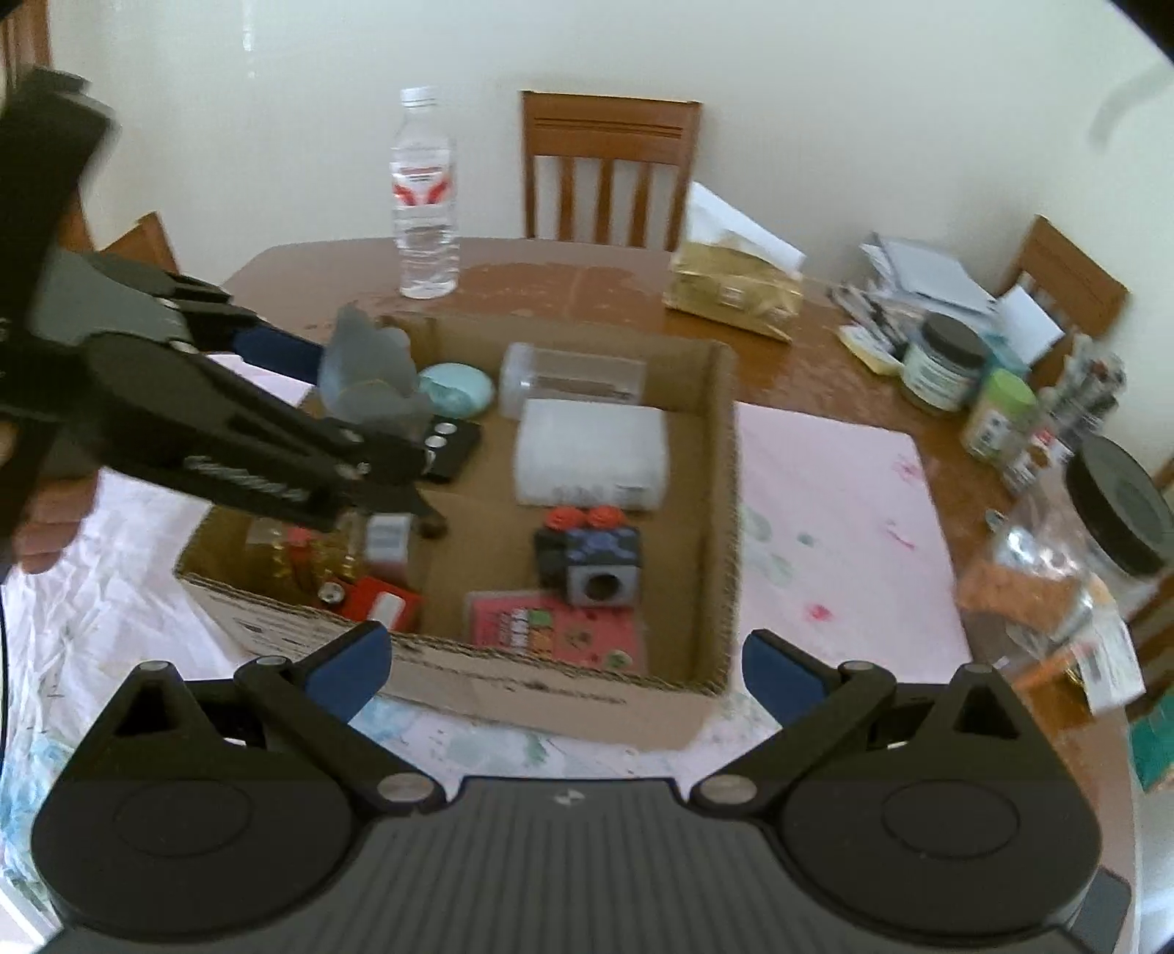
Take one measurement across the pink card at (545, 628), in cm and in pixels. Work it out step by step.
Physical size ~ 8.7 cm
Opposite edges: (466, 615), (643, 645)
Size in the image = sqrt((643 - 466)**2 + (645 - 615)**2) = 180 px
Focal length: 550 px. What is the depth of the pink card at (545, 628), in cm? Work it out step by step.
Distance = focal length * physical size / size in the image = 550 * 8.7 / 180 = 26.6 cm
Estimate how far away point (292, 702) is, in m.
0.073
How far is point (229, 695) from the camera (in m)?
0.075
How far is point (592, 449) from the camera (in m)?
0.294
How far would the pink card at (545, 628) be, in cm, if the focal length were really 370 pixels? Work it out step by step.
Distance = focal length * physical size / size in the image = 370 * 8.7 / 180 = 17.9 cm
